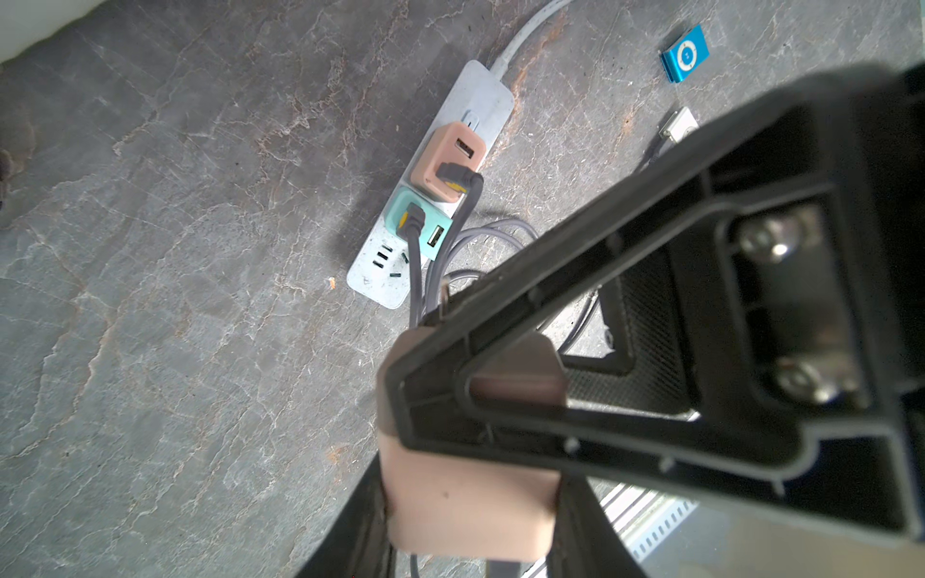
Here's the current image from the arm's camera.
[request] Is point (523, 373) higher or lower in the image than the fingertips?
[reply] higher
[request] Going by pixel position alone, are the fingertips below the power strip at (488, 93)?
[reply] yes
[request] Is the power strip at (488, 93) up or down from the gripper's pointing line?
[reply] up
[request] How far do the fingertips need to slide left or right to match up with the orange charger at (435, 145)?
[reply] 0.019 metres left
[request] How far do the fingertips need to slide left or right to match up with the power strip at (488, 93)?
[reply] 0.015 metres right
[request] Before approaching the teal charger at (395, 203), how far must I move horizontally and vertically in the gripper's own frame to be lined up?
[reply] 0.043 metres left, 0.038 metres up
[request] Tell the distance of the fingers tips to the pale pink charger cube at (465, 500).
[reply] 0.022 metres
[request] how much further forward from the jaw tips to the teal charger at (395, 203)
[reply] 0.133 metres
